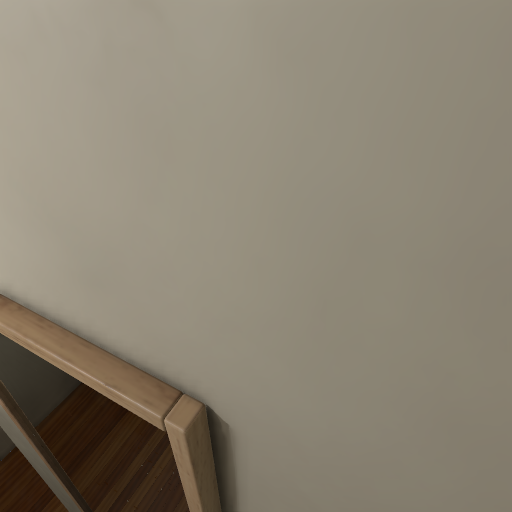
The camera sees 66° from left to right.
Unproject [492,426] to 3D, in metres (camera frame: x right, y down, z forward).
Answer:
(0.106, 0.076, 0.175)

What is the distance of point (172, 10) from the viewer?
5.50 inches

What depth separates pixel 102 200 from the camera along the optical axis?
22.6cm

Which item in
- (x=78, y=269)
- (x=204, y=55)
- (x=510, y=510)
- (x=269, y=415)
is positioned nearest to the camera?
(x=204, y=55)

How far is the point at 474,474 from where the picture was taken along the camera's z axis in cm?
19.9

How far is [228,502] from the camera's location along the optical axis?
0.423m

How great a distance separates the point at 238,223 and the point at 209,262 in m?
0.037

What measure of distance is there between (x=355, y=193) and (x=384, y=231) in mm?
18

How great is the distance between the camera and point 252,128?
0.494 ft

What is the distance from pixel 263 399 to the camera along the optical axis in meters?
0.262

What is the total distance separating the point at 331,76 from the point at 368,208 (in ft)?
0.157

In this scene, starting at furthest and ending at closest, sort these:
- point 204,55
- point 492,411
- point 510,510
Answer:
point 510,510, point 492,411, point 204,55

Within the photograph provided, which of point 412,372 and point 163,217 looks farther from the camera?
point 163,217

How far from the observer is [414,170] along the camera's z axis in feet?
0.423

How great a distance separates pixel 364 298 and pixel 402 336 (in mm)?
24

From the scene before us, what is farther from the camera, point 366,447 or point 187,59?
point 366,447

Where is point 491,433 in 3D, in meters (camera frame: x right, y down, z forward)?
(0.107, 0.081, 0.177)

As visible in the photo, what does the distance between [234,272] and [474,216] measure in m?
0.114

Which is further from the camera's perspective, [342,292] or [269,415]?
[269,415]

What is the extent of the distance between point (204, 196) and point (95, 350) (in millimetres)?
234

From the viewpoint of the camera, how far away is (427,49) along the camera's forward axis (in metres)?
0.109

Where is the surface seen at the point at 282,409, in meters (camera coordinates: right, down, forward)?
(0.017, 0.101, 0.257)

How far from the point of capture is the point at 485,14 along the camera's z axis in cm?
9.9
